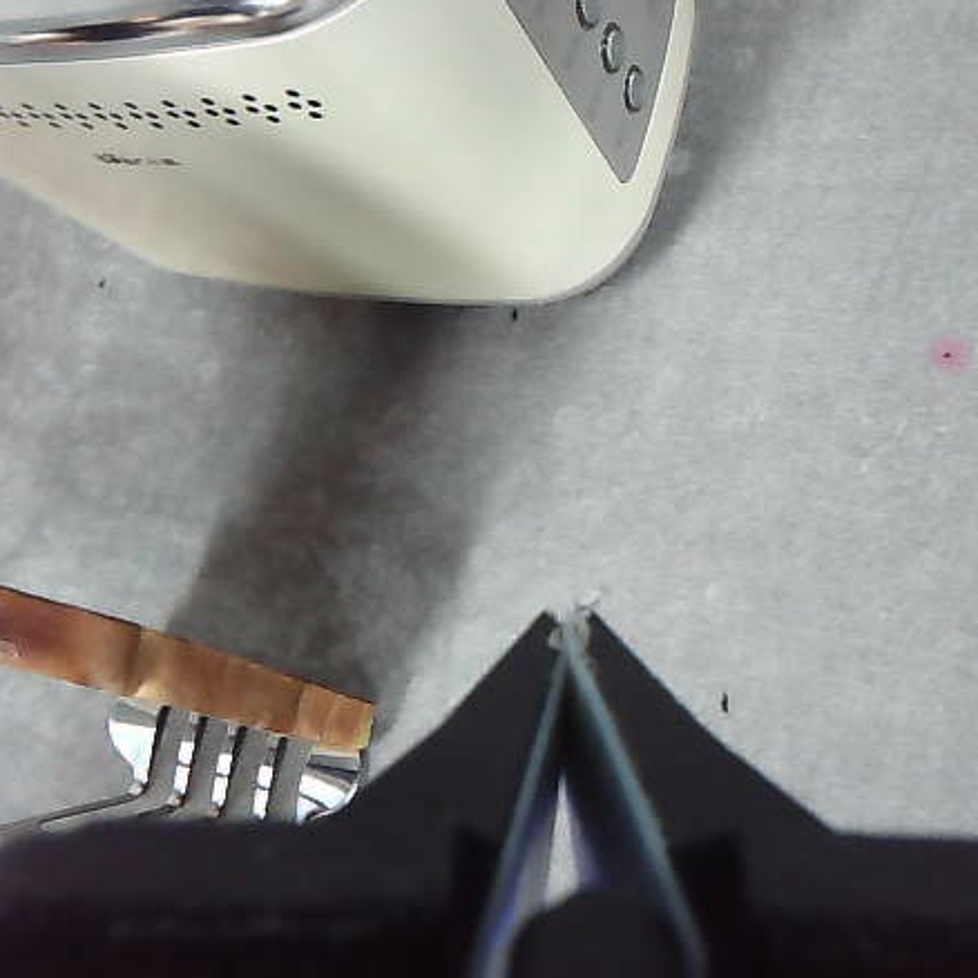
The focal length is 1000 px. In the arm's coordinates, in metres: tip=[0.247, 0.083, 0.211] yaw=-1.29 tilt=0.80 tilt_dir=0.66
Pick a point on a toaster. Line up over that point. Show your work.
Toaster: pixel (300, 150)
Going straight down, the gripper lands at: (810, 740)
Error right in the image ≈ -0.105 m
Error up in the image ≈ 0.144 m
Image right, in the arm's axes = (cos(yaw), sin(yaw)) = (cos(-1.29), sin(-1.29)) = (0.277, -0.961)
Image up, in the arm's axes = (-sin(yaw), cos(yaw)) = (0.961, 0.277)
Move = error right × image right + error up × image up = -0.105 × (0.277, -0.961) + 0.144 × (0.961, 0.277) = (0.109, 0.141) m
Goal = tip + move = (0.247, 0.083) + (0.109, 0.141) = (0.356, 0.224) m
Length of the move = √(0.109² + 0.141²) = 0.178 m
Lined up to begin with (within 0.02 m)? 0.178 ≥ 0.02, so no
